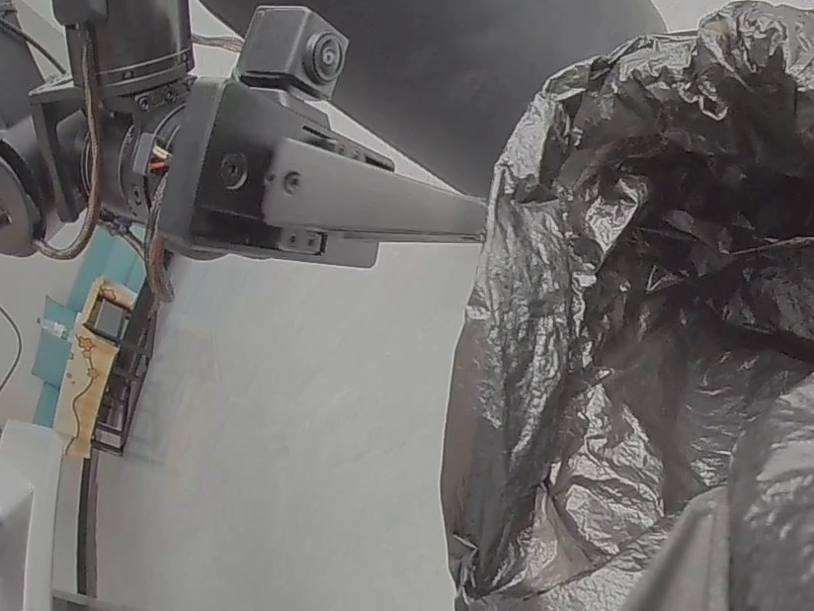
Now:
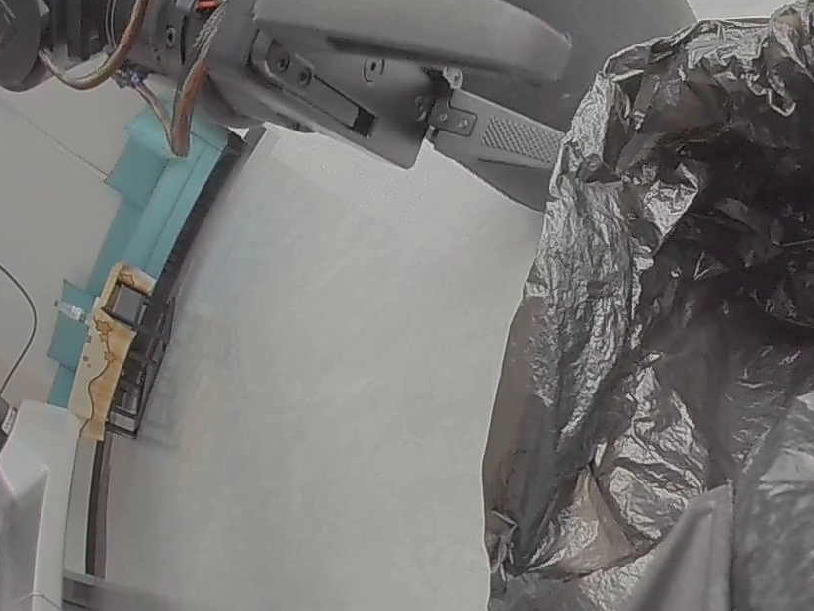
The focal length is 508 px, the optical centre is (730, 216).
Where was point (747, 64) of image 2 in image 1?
[678, 73]
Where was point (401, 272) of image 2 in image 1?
[378, 281]
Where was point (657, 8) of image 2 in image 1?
[621, 14]
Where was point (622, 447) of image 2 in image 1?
[576, 465]
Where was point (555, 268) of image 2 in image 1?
[495, 290]
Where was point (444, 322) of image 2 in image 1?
[420, 331]
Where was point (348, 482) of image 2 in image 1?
[330, 493]
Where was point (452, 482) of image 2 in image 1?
[432, 491]
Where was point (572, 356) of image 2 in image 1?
[517, 376]
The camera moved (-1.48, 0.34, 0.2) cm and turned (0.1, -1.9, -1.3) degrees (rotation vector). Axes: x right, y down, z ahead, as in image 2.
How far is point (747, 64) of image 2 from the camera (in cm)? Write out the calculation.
Same point in image 1: (678, 73)
Lens distortion: small
With the camera's turn undone = (678, 73) rotated by (-0.1, 1.9, 1.3) degrees = (698, 73)
Disparity in x = 698 − 747 = -49 px
Pixels from centre = 698 − 730 = -32 px
Depth = (focal length × move right − pixels from centre × move ahead) / disparity = (508 × (-1.48) − (-32) × 0.2) / (-49) = (-751.84 − (-6.4)) / (-49) = -745.44 / (-49) = 15.2 cm
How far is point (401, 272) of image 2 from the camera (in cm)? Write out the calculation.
Same point in image 1: (378, 281)
Lens distortion: too large to triangulate
Depth by eye ≈ 73.3 cm
